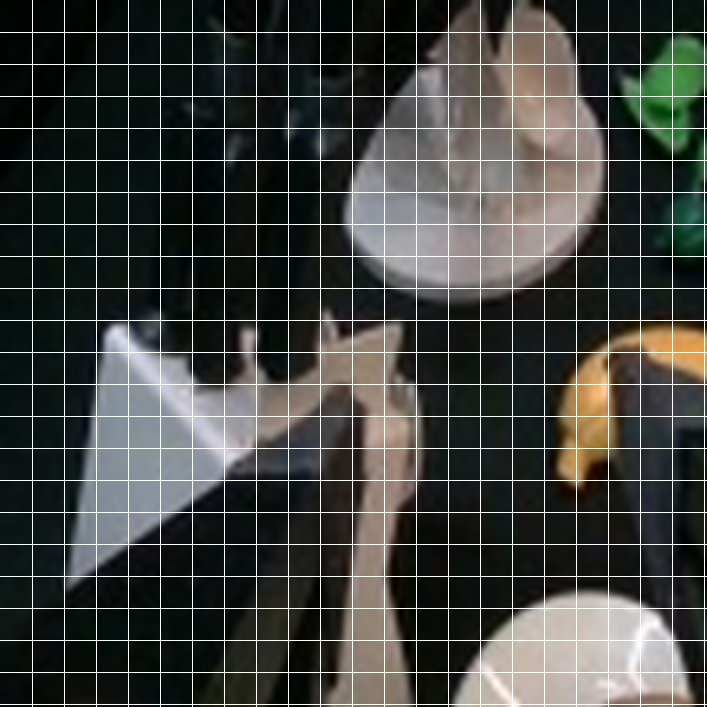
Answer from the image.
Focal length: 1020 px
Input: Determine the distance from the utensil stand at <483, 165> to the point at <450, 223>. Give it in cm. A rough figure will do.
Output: 3 centimetres
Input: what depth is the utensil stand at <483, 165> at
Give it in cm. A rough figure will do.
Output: 48 centimetres
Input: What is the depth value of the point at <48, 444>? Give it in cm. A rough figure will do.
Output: 49 centimetres
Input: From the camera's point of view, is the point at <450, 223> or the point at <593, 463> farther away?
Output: the point at <450, 223>
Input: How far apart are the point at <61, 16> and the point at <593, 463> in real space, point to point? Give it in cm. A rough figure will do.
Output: 41 centimetres
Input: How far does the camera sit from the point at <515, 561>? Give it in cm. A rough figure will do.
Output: 41 centimetres
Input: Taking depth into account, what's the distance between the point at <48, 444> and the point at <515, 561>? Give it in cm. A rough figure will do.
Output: 22 centimetres
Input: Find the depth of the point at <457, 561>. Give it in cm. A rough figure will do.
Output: 41 centimetres
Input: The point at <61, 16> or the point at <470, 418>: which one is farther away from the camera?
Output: the point at <61, 16>
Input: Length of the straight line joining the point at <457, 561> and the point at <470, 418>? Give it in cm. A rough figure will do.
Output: 6 centimetres
